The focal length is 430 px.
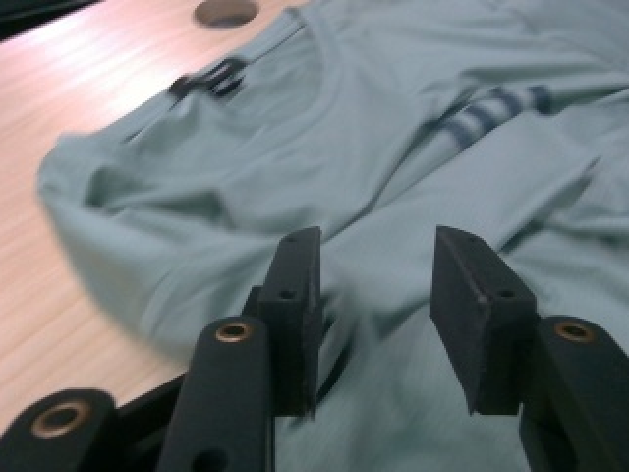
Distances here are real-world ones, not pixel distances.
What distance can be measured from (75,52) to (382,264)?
26.8cm

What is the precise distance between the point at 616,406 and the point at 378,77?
255 millimetres

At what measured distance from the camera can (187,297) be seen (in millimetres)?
195

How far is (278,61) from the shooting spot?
0.949ft

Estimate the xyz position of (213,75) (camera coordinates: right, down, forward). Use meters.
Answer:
(-0.066, -0.105, 0.282)

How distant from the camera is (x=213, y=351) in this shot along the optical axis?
0.068 m

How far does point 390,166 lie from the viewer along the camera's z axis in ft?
0.745

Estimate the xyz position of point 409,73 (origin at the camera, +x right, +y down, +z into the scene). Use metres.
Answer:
(0.063, -0.106, 0.276)

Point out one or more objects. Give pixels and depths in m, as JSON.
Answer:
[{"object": "fabric", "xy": [392, 128], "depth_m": 0.246}]

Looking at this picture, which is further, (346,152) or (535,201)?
(346,152)

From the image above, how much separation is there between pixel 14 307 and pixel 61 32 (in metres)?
0.224

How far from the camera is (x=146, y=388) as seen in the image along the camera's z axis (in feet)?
0.570

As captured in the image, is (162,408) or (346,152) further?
(346,152)

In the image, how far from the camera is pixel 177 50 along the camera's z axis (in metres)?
0.302

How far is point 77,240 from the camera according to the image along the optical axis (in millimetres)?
215

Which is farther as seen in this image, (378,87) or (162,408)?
(378,87)

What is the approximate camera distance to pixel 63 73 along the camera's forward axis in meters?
0.291

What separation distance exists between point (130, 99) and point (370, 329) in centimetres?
21.1
